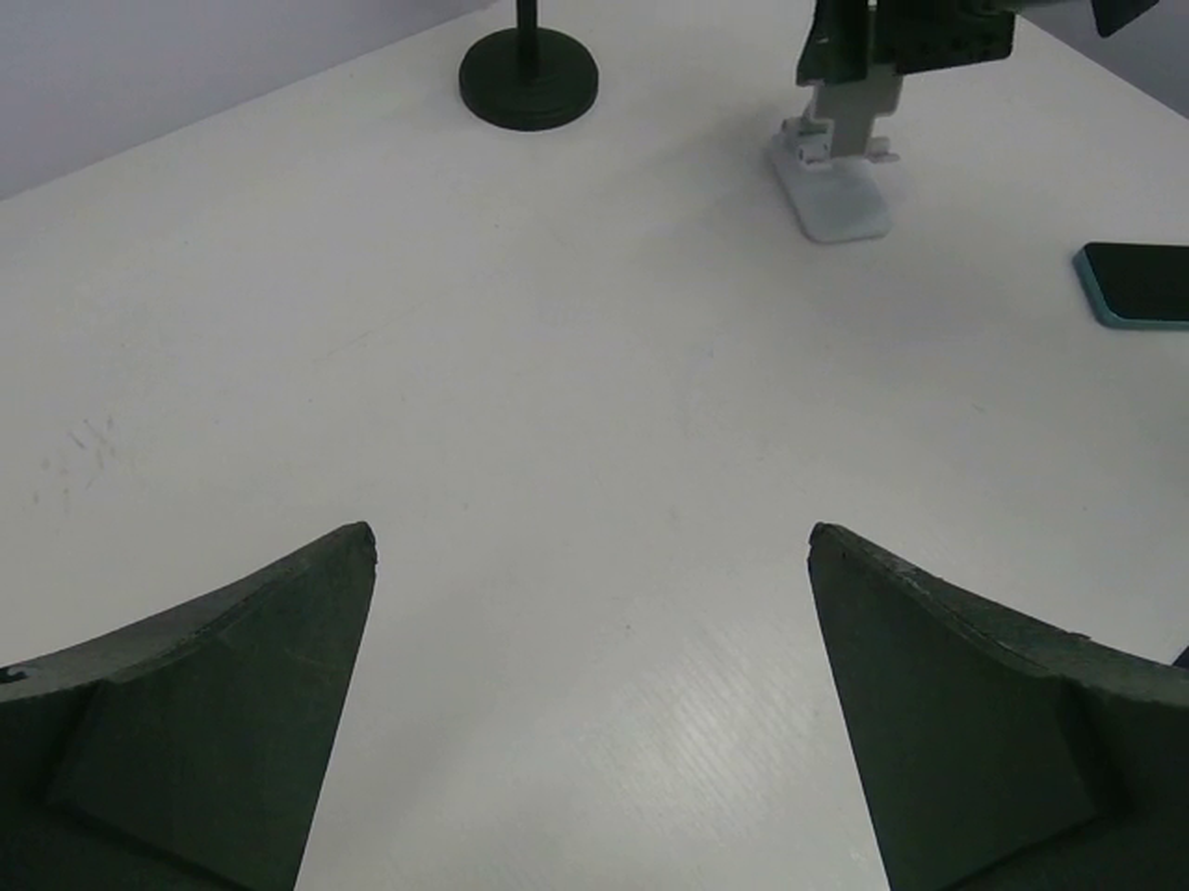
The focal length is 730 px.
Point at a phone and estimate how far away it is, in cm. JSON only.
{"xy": [1134, 283], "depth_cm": 50.2}
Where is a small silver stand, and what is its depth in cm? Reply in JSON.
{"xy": [823, 149], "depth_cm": 50.7}
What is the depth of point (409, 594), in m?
0.39
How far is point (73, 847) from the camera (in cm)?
6.8
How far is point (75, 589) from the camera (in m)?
0.38
